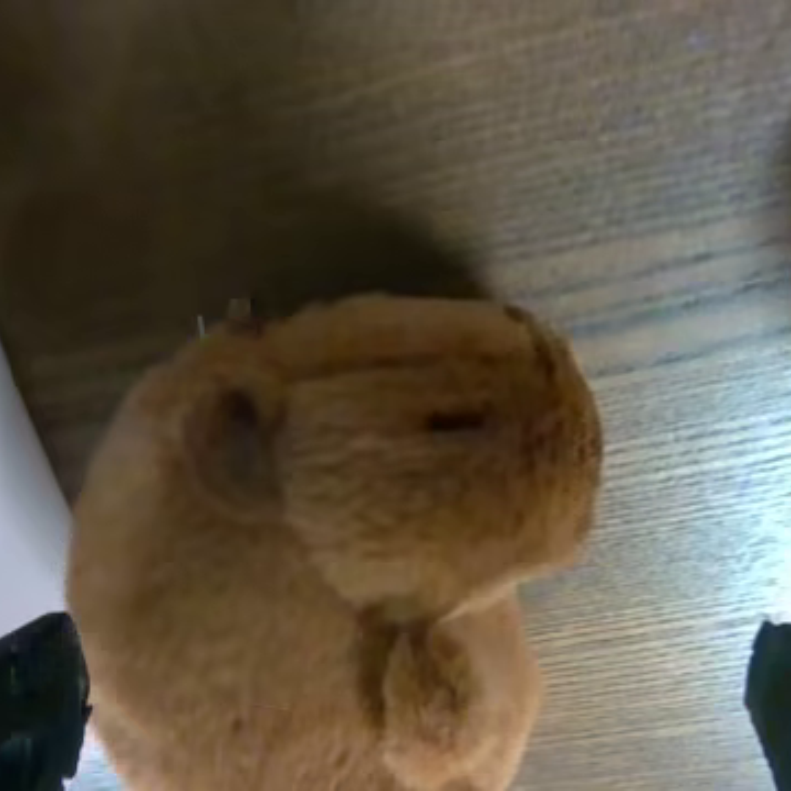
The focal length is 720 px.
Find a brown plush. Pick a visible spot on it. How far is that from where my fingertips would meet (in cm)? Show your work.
Where the fingertips would meet: pixel (424, 654), depth ≈ 9.5 cm
Brown plush: pixel (341, 482), depth ≈ 9.8 cm
Forward = object depth - fingertip depth = 9.8 - 9.5 = 0.3 cm
Right of the fingertips ≈ -1.1 cm
Down from the fingertips ≈ -2.3 cm
Distance = sqrt(forward^2 + right^2 + down^2) = sqrt(0.3^2 + (-1.1)^2 + (-2.3)^2) = 2.6 cm
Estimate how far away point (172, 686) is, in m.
0.10
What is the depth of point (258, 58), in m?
0.14
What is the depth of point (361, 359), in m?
0.11
